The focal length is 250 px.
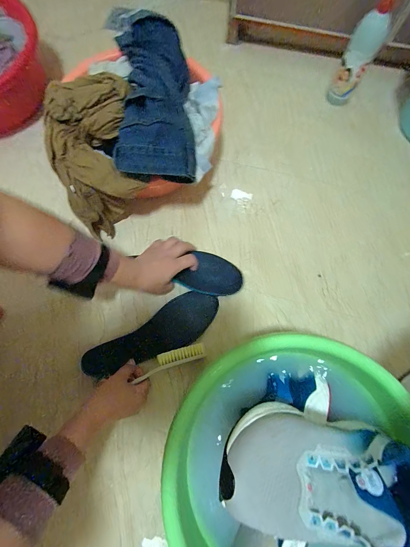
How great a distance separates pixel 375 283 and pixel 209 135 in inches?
17.61

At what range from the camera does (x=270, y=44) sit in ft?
2.225

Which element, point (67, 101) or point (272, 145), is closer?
point (67, 101)

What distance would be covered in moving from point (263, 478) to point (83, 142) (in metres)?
0.546

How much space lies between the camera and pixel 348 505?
0.280 meters

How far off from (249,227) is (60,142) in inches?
15.40

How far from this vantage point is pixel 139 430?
1.495 ft

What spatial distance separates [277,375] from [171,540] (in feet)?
0.812

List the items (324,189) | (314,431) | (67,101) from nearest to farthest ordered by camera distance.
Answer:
(314,431)
(67,101)
(324,189)

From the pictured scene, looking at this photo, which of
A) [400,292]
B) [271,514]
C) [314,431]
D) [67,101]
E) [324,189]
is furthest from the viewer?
[324,189]

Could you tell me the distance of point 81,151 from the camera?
1.384ft

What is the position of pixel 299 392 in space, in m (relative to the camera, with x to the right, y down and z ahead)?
(0.148, 0.186, 0.386)

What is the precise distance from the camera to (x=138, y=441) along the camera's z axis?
0.454 metres

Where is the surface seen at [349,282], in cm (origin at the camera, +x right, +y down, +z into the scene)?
(30.3, 1.7, 51.2)

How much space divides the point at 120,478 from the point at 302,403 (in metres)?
0.342

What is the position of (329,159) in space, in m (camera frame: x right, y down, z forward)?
(0.302, -0.278, 0.588)

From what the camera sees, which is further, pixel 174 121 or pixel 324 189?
pixel 324 189

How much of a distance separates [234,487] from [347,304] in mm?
396

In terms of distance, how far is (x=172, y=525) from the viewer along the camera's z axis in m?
0.318

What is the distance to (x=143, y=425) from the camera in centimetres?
45.7

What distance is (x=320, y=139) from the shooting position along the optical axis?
1.941 feet

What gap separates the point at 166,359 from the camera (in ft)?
1.463

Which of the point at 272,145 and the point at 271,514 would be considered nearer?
the point at 271,514
